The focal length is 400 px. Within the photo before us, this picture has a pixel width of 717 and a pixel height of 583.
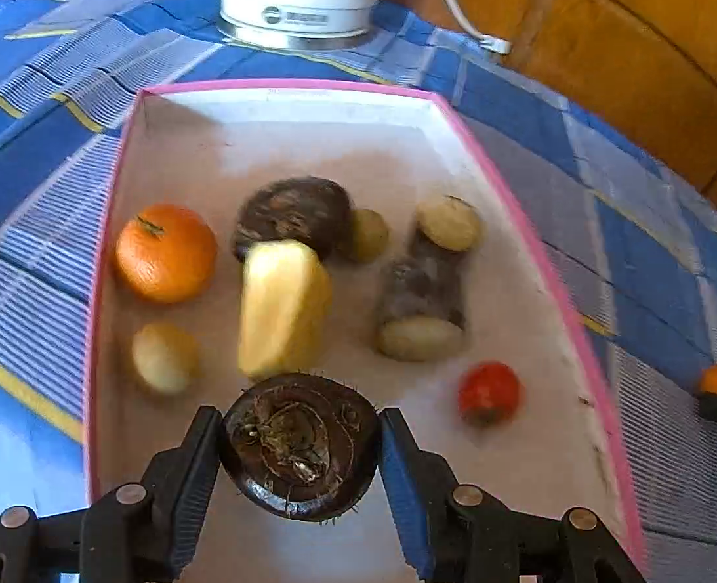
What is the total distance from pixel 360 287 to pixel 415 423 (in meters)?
0.063

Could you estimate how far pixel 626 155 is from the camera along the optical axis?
39.7 centimetres

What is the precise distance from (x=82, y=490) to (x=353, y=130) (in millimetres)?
239

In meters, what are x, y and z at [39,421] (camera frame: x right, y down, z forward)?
(-0.116, 0.048, 0.109)

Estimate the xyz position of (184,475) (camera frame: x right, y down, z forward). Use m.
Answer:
(-0.037, 0.040, 0.074)

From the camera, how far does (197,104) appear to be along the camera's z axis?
0.206 m

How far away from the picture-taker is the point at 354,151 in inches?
9.09

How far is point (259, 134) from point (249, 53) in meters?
0.134

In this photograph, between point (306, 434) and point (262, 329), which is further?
point (262, 329)

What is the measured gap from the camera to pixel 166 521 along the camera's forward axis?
0.199 ft

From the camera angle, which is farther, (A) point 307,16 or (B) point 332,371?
(A) point 307,16

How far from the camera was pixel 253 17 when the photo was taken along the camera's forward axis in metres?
0.290

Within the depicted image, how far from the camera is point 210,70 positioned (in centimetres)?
26.5

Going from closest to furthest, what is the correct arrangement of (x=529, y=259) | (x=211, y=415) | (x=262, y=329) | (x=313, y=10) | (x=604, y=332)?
1. (x=211, y=415)
2. (x=262, y=329)
3. (x=529, y=259)
4. (x=604, y=332)
5. (x=313, y=10)

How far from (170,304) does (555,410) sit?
0.573 feet

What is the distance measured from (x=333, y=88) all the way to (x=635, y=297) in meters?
0.253

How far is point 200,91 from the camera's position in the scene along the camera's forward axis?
20.1 cm

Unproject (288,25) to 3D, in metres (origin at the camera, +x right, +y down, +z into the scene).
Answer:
(-0.051, -0.235, 0.295)

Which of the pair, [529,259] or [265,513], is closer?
[265,513]

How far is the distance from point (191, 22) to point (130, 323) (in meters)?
0.344

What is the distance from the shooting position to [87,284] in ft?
0.477

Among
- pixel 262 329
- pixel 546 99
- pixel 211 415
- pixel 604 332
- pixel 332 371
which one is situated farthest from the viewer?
pixel 546 99

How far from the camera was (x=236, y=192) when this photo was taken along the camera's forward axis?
19.3 cm
